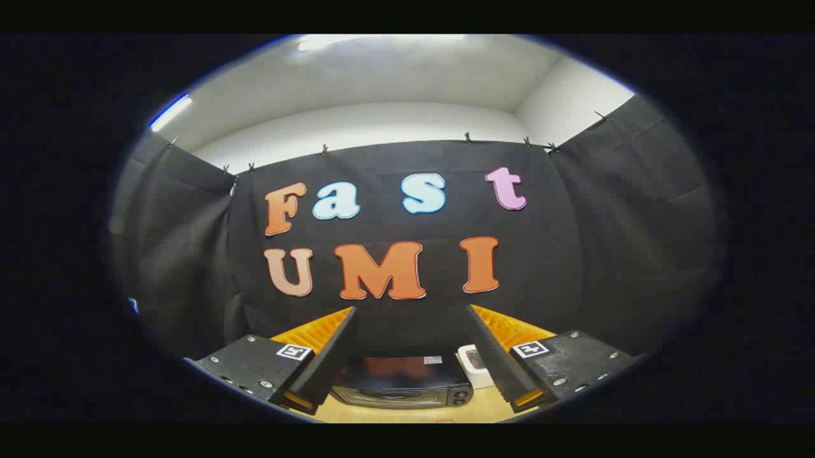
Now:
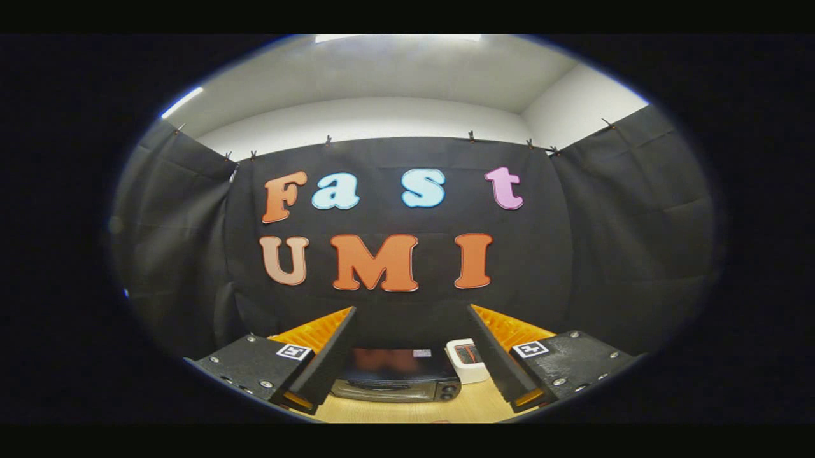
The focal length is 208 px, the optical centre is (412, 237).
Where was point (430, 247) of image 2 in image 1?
[435, 253]
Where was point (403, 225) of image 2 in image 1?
[407, 232]
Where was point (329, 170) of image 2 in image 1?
[327, 179]
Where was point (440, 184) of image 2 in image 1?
[441, 189]
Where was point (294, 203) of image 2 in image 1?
[295, 215]
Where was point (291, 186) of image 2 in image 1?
[291, 197]
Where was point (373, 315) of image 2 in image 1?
[382, 324]
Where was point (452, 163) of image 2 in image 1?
[451, 166]
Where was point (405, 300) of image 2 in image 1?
[413, 307]
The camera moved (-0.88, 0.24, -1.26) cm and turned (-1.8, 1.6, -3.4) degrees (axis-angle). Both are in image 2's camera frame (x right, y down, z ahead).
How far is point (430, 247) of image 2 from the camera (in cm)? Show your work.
In image 1: (435, 253)
Lens distortion: small
Without the rotation = (435, 253) rotated by (1.8, -1.6, 3.4) degrees = (428, 248)
Disparity in x = 428 - 430 = -2 px, too small to triangulate
Estimated depth ≈ 94.5 cm
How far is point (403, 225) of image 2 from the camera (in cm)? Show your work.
In image 1: (407, 232)
Lens distortion: small
Without the rotation = (407, 232) rotated by (1.8, -1.6, 3.4) degrees = (402, 225)
Disparity in x = 402 - 403 = -1 px, too small to triangulate
Estimated depth ≈ 95.8 cm
